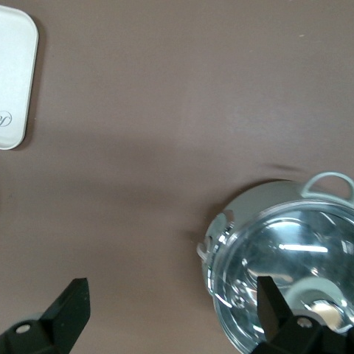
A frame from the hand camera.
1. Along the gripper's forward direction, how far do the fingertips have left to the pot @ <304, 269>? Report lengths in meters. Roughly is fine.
Roughly 0.26 m
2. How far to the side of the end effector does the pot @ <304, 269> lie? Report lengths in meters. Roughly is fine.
Right 0.19 m
